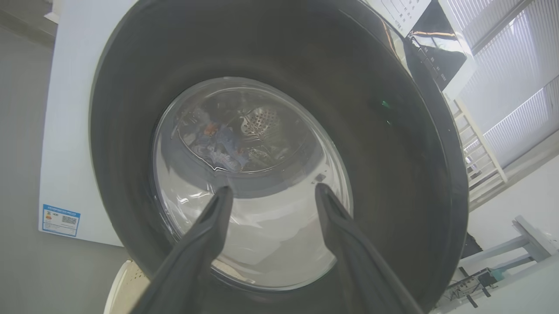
Depth estimate for point (440, 226), please.
Answer:
approx. 17.4 centimeters
What's the straight distance from point (423, 273) over to point (440, 226)?
Answer:
approx. 4.5 centimeters
please estimate depth for point (423, 273)
Answer:
approx. 18.3 centimeters
